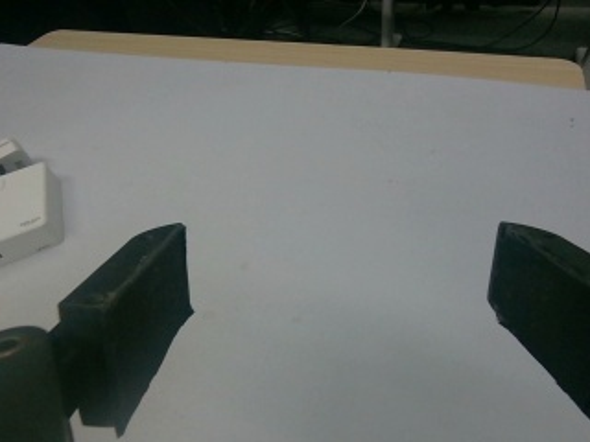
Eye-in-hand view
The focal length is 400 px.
Which is nearest the camera out of the spot at pixel (402, 297) and the spot at pixel (507, 48)?
Answer: The spot at pixel (402, 297) is closer.
Estimate depth: the spot at pixel (323, 227). Answer in mm.
Answer: 304 millimetres or so.
Tell me the distance from the camera to the spot at pixel (517, 96). Answer in mm.
Answer: 381 millimetres.
Need depth of the spot at pixel (574, 365) from the camera. Answer in mm.
Answer: It's roughly 73 millimetres from the lens.
Does the spot at pixel (393, 43) appear deeper in the image than the spot at pixel (432, 411)?
Answer: yes
